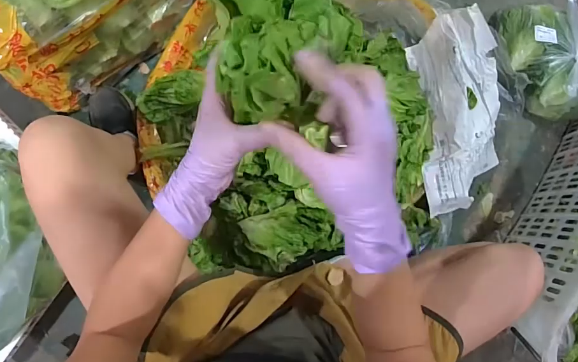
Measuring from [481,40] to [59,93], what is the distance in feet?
2.775

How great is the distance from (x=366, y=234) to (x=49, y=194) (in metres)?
0.299

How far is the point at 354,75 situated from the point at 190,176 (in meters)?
0.170

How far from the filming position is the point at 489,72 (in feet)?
2.389

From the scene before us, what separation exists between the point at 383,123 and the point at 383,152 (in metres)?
0.020

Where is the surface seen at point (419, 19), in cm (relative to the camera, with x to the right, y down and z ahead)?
(29.1, -33.1, 75.3)

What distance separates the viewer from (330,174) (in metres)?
0.271

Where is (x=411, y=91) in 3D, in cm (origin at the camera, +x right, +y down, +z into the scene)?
(25.6, -17.5, 76.0)

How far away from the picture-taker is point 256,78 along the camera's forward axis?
0.787ft

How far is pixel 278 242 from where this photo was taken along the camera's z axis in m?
0.704

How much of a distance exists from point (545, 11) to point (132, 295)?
39.34 inches

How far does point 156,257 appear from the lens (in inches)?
13.66

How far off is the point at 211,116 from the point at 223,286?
248mm

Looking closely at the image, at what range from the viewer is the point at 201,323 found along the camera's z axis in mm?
441

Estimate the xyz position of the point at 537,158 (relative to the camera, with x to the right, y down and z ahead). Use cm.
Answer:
(64.3, -3.2, 85.6)

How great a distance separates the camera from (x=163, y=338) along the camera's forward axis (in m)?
0.425

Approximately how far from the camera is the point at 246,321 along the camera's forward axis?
0.481m

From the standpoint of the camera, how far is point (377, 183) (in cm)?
27.9
